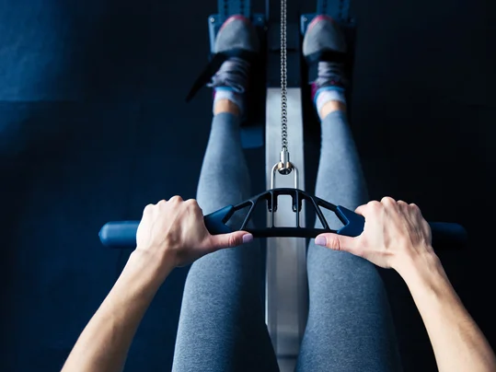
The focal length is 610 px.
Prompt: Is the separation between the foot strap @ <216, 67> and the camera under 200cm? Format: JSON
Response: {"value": true}

